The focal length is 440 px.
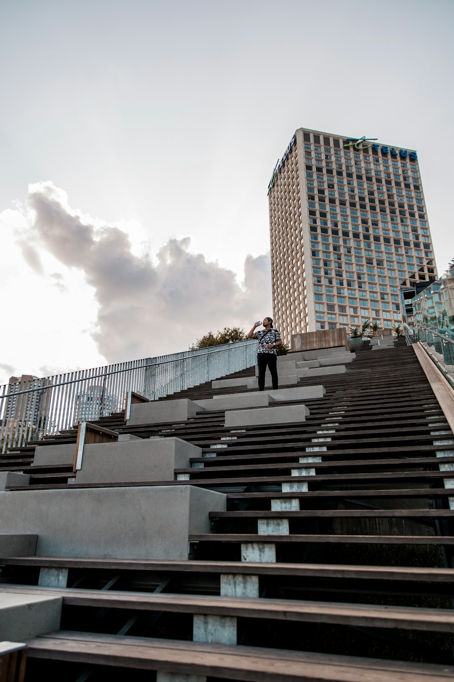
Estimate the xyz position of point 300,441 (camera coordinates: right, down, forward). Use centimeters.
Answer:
(90, 123, 541)

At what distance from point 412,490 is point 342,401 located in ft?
13.5

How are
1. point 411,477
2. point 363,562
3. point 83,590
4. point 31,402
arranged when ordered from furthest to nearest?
point 31,402 > point 363,562 > point 411,477 > point 83,590

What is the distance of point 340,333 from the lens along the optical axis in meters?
19.8

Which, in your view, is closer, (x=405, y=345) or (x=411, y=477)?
(x=411, y=477)

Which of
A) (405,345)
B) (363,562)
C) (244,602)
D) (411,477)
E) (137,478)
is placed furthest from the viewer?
(405,345)

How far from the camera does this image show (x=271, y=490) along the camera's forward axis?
4.41 m

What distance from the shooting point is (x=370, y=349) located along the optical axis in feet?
58.0

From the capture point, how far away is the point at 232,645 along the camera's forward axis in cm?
216

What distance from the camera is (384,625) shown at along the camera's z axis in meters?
2.02

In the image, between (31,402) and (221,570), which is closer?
(221,570)

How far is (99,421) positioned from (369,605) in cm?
806

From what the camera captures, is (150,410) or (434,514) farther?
(150,410)

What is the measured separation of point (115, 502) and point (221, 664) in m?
1.87

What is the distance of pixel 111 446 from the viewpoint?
16.1 ft

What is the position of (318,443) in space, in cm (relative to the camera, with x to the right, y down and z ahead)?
(102, 114, 490)

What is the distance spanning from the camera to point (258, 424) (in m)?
6.43

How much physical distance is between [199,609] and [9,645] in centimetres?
89

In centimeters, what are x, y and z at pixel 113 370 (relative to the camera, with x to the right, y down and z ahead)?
(-278, 73, 1078)

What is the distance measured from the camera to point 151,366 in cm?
1216

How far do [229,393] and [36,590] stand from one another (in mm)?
7974

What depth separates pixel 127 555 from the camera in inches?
131

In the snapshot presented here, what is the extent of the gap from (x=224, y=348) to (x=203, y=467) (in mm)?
12548
